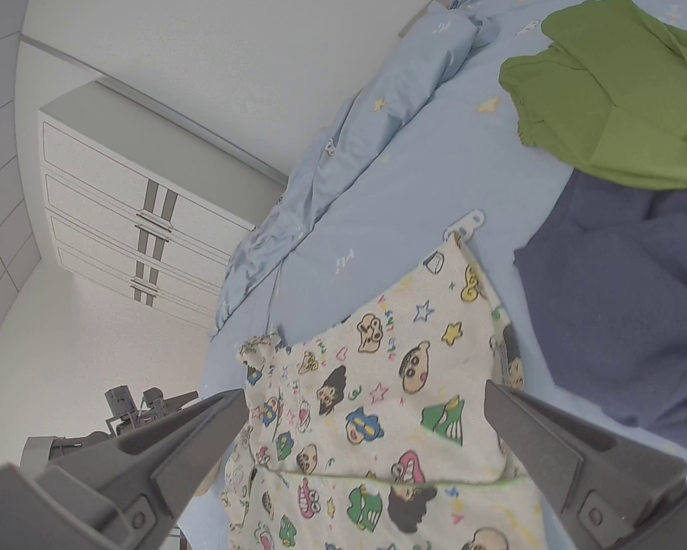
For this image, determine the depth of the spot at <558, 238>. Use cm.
Maybe 16.0 centimeters.
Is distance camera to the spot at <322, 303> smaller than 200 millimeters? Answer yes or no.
no
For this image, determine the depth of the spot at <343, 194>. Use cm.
Close to 58.0 centimeters.
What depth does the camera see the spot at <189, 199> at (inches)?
Roughly 49.3 inches from the viewpoint.
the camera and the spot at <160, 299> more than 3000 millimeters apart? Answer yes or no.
no
